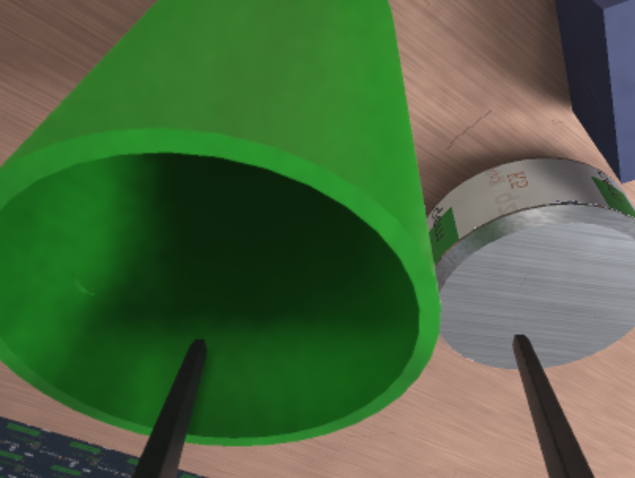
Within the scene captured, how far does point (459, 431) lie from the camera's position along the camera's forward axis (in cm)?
30.9

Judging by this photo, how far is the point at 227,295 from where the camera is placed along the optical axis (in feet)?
0.404

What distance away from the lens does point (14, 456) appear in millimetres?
2291

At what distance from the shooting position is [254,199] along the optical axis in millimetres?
150

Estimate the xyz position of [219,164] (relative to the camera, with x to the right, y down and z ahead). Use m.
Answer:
(-0.028, -0.022, 0.154)

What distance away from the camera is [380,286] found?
0.104 m

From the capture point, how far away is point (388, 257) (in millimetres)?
105

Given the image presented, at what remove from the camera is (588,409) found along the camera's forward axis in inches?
11.36

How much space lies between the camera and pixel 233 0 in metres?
0.088

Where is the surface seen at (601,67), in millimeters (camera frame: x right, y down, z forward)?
(70, -43, 122)

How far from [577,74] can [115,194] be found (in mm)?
129

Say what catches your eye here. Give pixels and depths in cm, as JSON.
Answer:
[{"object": "mug", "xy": [216, 229], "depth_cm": 13.7}, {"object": "can", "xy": [541, 262], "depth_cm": 16.8}]
